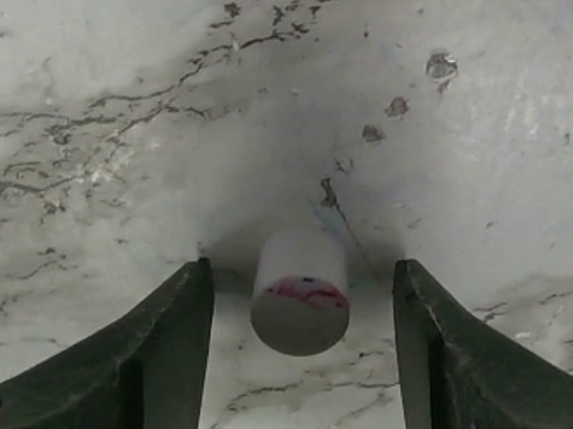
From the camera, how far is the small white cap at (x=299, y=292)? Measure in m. 0.135 m
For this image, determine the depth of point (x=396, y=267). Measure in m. 0.150 m
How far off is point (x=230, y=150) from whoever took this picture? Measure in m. 0.142 m
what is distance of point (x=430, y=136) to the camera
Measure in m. 0.139 m
